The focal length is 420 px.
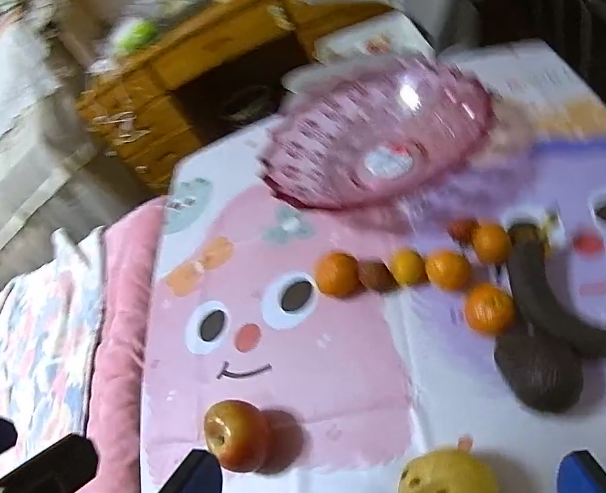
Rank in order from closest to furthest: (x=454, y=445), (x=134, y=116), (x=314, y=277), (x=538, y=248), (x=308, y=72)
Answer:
(x=454, y=445) → (x=538, y=248) → (x=314, y=277) → (x=308, y=72) → (x=134, y=116)

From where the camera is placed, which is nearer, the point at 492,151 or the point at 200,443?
the point at 200,443

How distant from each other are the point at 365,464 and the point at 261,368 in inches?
5.90

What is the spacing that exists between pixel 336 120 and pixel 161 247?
1.034 feet

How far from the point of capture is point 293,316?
0.430m

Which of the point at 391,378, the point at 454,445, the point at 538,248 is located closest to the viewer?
the point at 454,445

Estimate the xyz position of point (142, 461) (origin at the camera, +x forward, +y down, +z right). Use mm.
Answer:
(417, 236, -202)

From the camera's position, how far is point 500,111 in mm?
486

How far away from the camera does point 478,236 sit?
35.6 cm

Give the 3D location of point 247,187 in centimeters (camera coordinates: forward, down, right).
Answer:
(60.2, -8.7, -8.3)

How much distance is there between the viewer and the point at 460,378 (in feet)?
1.036

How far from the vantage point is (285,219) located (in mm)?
523

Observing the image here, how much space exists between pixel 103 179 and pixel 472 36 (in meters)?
1.417

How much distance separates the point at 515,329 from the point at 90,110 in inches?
61.29

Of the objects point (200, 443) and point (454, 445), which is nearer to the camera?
point (454, 445)

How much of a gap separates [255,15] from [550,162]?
1099 mm

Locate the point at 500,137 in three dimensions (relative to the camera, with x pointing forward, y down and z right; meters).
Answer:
(0.457, -0.143, 0.231)

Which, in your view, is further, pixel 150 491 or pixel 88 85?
pixel 88 85

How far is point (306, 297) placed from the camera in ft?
1.432

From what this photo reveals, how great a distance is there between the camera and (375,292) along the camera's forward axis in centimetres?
39.4

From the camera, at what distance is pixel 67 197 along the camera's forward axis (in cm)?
152.1

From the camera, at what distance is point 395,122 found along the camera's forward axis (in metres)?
0.533

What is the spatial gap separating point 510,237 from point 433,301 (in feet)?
0.310
